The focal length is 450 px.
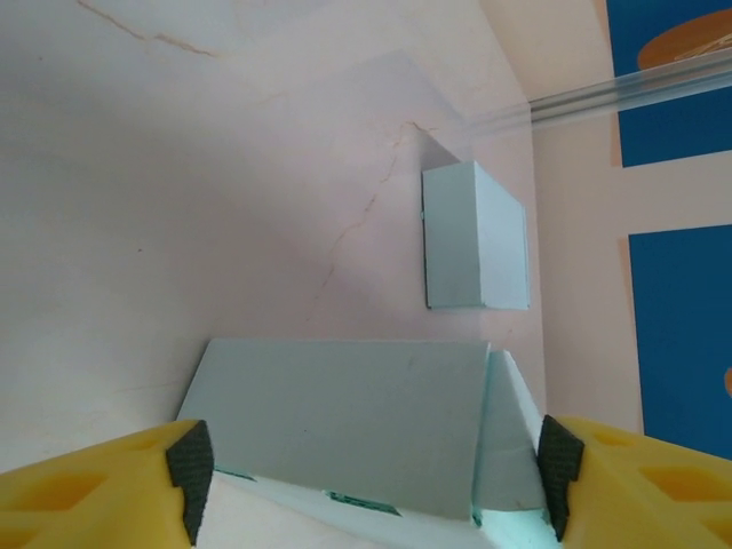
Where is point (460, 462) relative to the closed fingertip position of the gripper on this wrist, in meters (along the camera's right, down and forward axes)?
(0.019, 0.007, 0.005)

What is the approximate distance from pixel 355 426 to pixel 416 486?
0.023 metres

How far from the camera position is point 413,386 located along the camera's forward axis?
0.116m

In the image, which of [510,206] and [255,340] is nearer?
[255,340]

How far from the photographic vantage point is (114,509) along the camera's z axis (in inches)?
2.42

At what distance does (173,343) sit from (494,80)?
52.9 centimetres

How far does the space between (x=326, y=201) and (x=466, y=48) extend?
1.058 ft

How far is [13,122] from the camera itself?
11.4cm

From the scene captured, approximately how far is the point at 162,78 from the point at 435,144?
0.248m

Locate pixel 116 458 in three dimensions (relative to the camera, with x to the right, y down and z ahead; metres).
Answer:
(-0.041, 0.030, 0.073)

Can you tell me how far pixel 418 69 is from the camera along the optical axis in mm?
347

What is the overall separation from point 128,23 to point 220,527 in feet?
0.568

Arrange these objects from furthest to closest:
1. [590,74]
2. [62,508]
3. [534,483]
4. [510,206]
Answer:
[590,74] > [510,206] > [534,483] > [62,508]

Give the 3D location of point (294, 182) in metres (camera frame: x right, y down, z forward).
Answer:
(-0.034, -0.042, 0.209)

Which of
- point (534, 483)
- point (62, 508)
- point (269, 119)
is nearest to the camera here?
point (62, 508)

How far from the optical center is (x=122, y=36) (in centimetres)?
14.1

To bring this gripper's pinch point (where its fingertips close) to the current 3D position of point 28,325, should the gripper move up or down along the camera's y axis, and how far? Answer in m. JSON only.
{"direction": "up", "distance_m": 0.022}

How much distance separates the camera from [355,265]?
249 mm

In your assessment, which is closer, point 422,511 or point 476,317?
point 422,511

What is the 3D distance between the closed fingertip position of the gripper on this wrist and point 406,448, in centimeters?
1.6

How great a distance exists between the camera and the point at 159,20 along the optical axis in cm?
15.3

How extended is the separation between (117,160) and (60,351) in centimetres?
5.9

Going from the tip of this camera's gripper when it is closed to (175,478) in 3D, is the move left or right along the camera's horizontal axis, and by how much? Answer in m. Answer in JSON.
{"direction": "left", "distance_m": 0.036}

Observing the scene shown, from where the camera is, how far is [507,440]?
98 mm

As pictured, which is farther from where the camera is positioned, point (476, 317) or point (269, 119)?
point (476, 317)

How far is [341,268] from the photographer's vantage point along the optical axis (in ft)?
0.776

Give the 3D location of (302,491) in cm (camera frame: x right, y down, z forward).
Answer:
(-1.7, 5.8, 11.9)
